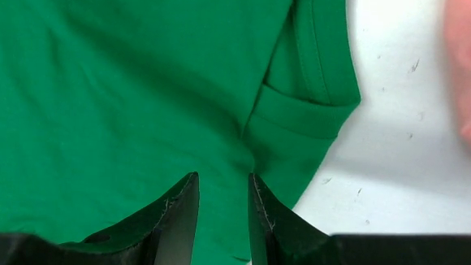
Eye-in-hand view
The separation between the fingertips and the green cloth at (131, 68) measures 0.08 meters.
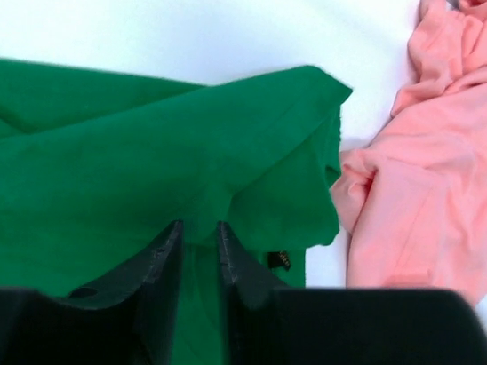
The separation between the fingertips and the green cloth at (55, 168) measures 0.06 meters.
